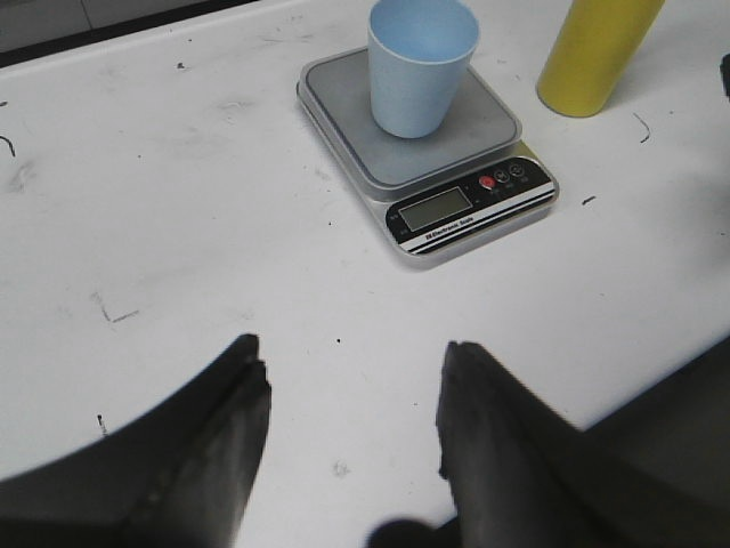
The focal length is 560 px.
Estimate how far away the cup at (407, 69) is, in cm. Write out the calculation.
True span ≈ 6.6 cm
Edge pixels: (368, 69), (465, 69)
Span in the image = 465 − 368 = 97 px
Depth = focal length × true span ÷ span in the image = 560 × 6.6 ÷ 97 = 38.1 cm
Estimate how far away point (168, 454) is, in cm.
7.2
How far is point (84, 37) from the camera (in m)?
0.52
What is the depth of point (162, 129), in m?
0.47
